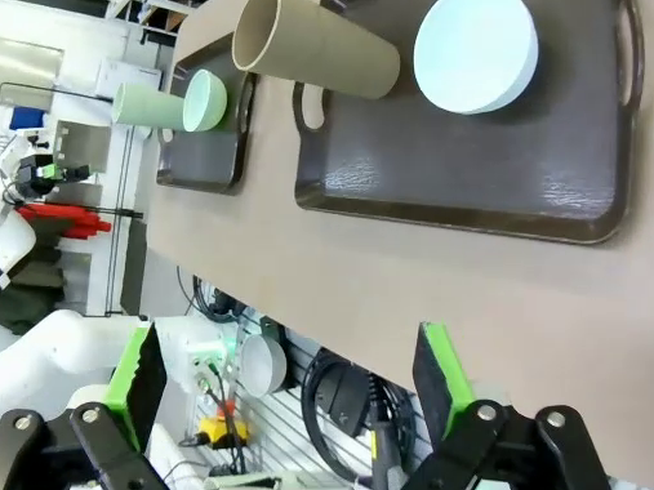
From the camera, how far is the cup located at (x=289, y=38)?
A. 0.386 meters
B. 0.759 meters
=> A. 0.386 meters
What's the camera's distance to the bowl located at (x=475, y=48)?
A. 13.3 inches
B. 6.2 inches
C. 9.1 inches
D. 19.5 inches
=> A. 13.3 inches
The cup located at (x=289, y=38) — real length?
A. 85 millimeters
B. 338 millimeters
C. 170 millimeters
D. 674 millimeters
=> C. 170 millimeters
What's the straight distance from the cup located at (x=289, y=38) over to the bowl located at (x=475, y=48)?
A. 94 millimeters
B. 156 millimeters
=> B. 156 millimeters
